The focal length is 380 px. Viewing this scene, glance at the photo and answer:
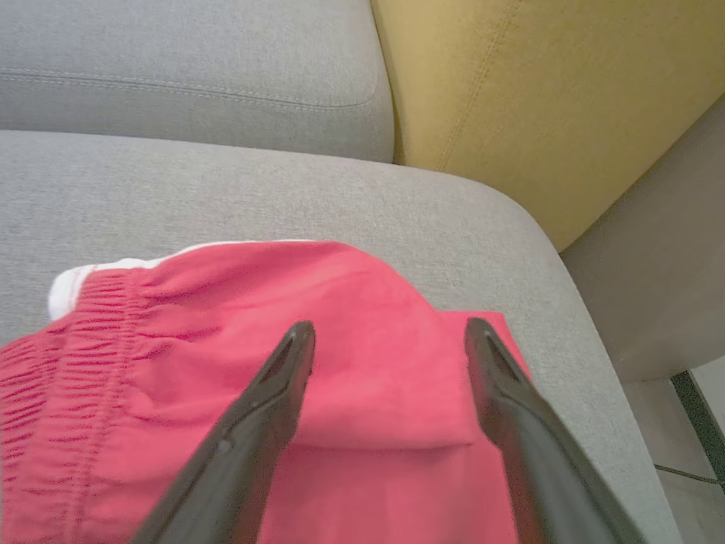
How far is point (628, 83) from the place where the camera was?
36.5 centimetres

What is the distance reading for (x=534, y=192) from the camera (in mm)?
473

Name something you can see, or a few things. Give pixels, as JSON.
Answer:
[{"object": "shorts", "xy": [352, 395]}]

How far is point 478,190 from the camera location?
37.2 centimetres

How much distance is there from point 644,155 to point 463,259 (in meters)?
0.32

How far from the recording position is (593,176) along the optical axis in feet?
1.52

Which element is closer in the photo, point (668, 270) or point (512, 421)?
point (512, 421)

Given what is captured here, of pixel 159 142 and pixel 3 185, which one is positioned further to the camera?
pixel 159 142

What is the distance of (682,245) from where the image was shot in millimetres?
449

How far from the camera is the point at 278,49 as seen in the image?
0.44 m

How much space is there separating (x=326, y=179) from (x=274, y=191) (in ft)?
0.16

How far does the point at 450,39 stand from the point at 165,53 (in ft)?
0.93

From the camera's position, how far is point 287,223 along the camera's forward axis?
271mm

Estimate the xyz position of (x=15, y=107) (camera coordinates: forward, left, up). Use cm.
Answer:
(36.5, 32.0, 15.2)

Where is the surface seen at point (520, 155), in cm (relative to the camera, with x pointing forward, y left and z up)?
(42.6, -17.7, 13.0)

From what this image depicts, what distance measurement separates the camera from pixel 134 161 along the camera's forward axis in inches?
11.15

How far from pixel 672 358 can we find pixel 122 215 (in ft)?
2.41

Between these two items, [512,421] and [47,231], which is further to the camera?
[47,231]
